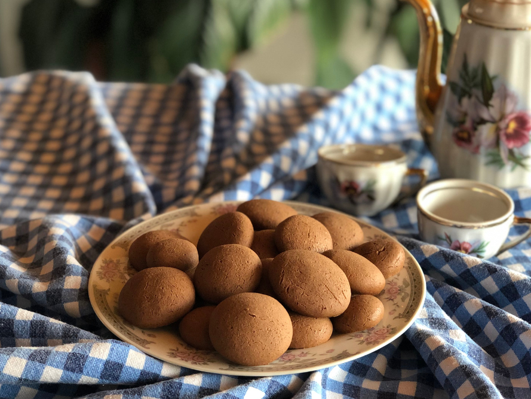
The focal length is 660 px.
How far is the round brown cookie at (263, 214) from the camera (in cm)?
70.1
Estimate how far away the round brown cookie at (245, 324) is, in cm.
54.2
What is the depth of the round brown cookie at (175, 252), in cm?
62.9
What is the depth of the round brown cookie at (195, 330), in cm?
57.6
